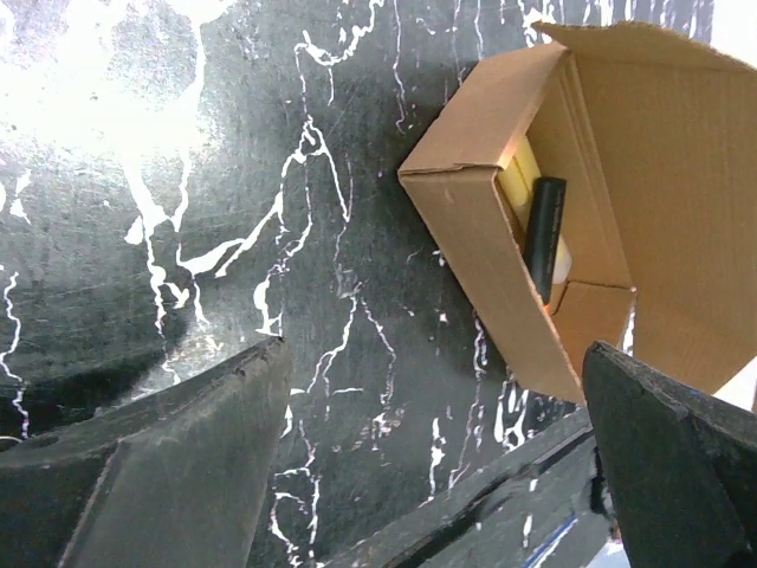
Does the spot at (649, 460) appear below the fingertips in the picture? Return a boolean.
true

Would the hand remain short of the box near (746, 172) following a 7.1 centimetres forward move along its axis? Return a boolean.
true

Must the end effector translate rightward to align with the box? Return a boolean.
true

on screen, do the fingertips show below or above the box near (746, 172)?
below

